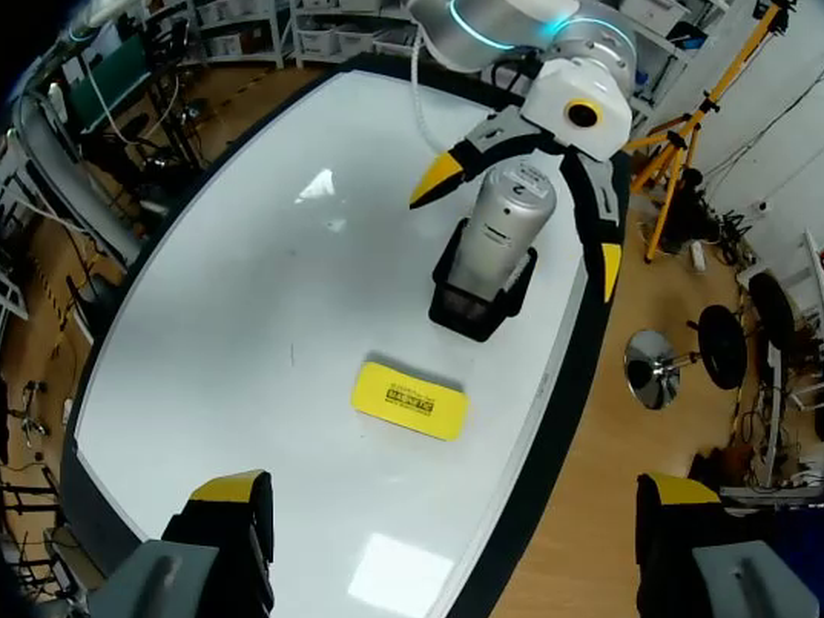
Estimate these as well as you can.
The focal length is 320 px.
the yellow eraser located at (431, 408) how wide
Just about 4.7 cm.
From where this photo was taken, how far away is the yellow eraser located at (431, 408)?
Looks like 30.4 cm.
